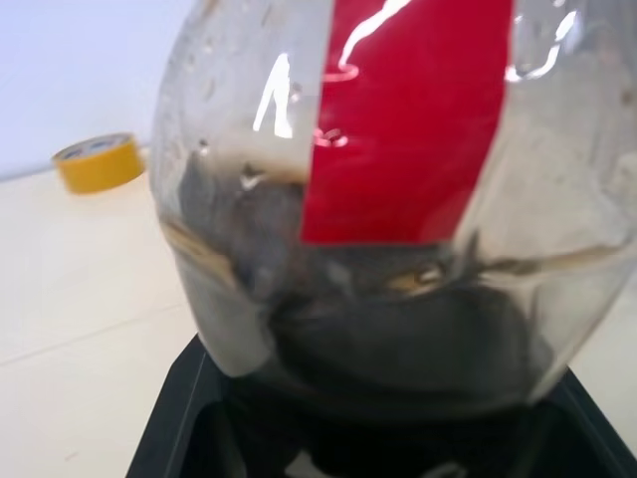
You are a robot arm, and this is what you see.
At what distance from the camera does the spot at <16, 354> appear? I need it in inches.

Approx. 8.5 in.

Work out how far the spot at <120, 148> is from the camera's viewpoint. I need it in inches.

Approx. 16.5 in.

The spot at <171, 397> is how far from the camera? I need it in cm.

Approx. 6.5 cm.

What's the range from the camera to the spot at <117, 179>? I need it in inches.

Approx. 16.5 in.

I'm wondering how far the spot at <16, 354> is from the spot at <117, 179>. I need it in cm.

Approx. 24.6 cm.

